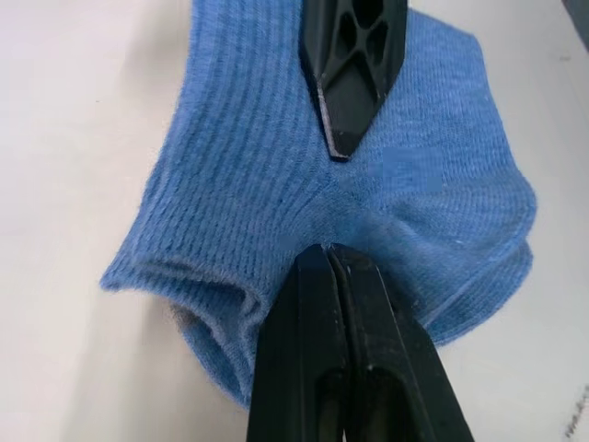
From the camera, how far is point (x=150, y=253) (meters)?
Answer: 0.066m
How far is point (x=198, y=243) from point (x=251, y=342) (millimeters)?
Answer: 24mm
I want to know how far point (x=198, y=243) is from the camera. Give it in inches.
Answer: 2.7in
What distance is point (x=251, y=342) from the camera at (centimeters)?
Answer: 7.6cm
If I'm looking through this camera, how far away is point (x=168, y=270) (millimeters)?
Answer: 67mm
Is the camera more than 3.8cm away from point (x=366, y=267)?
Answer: yes
